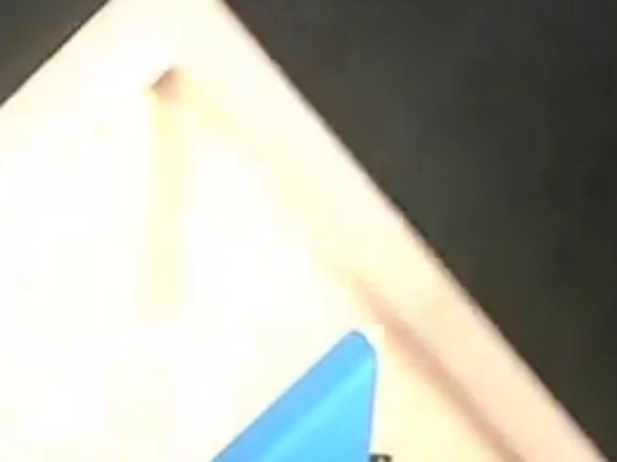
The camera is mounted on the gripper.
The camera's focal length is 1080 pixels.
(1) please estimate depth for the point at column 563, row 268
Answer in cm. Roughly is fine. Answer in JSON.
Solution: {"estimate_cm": 18}
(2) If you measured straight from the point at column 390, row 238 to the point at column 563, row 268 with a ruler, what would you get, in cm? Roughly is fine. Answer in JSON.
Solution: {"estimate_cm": 3}
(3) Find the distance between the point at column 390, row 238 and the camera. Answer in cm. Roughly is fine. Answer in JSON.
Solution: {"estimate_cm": 17}
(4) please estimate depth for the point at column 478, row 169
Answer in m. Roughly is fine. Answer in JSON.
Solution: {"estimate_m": 0.17}
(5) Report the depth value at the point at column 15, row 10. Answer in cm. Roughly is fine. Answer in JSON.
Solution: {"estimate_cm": 14}
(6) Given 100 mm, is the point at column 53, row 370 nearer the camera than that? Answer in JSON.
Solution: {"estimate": false}
